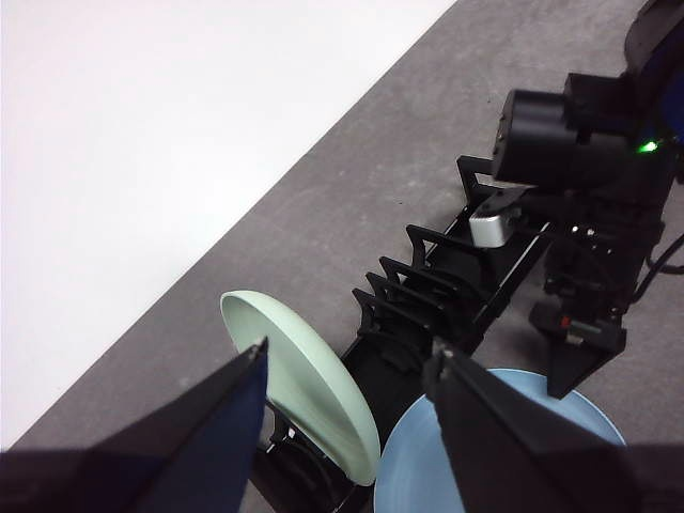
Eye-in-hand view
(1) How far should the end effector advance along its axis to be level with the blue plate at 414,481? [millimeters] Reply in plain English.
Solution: Roughly 219 mm.
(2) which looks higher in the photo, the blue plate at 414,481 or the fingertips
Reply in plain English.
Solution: In the photo, the fingertips appear higher than the blue plate at 414,481.
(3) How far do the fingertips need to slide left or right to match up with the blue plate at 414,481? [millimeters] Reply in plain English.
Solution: 56 mm to the right, roughly.
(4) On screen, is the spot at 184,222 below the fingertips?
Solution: No.
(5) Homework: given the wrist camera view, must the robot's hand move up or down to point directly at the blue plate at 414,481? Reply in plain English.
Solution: Should be down.
